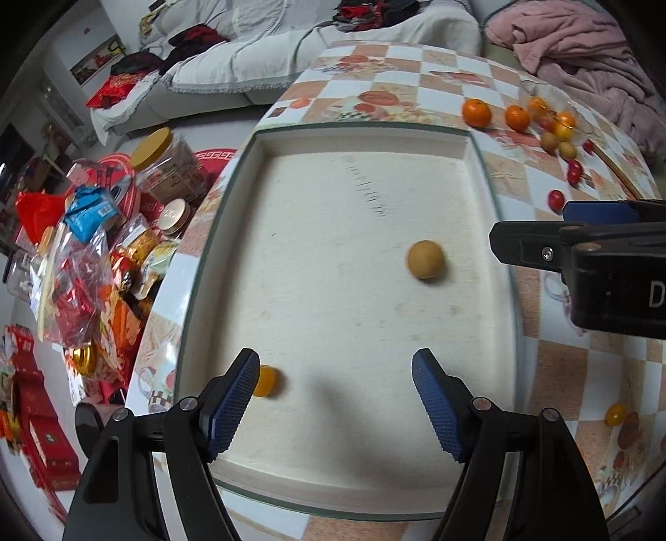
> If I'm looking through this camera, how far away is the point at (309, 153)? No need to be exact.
0.23 m
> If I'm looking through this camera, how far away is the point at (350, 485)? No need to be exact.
0.13 m
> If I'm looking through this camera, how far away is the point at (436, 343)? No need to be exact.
0.16 m
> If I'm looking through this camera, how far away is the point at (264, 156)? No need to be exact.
0.24 m
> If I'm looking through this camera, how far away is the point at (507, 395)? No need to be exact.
0.12 m
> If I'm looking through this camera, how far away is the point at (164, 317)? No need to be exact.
0.19 m
